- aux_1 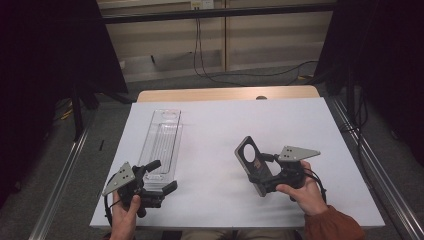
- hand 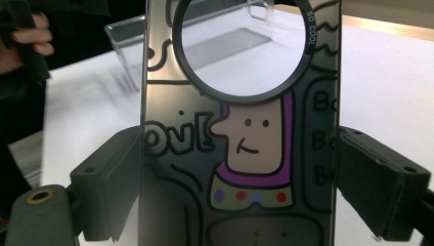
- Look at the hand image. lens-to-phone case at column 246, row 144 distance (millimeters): 76
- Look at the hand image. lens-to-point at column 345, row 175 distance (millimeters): 79
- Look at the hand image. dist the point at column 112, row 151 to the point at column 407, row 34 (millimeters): 491
